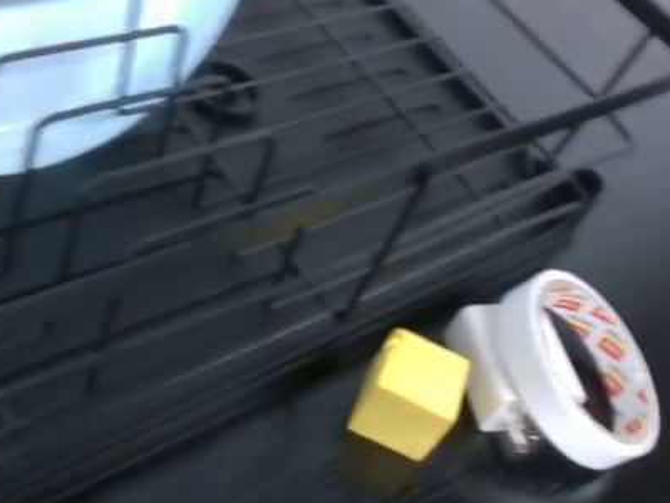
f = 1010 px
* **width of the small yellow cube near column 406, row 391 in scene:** 1.7 in
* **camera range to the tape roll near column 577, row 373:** 20.1 in
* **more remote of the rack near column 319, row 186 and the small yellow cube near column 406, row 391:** the rack
